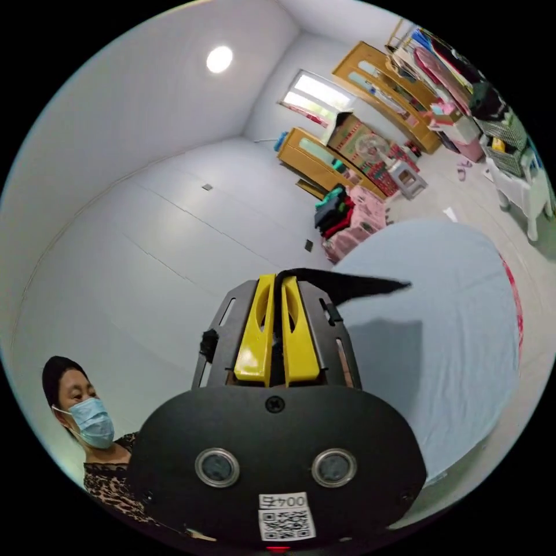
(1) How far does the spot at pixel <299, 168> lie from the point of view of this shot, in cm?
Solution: Roughly 276.8 cm from the viewpoint.
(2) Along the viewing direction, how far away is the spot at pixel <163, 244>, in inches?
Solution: Roughly 52.0 in.
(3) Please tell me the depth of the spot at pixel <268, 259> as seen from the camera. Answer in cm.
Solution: About 180.4 cm from the camera.
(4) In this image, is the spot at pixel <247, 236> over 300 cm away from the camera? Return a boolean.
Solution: False
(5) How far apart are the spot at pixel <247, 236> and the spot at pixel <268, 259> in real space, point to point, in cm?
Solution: 36.7 cm
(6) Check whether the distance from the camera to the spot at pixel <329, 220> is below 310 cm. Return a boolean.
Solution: True
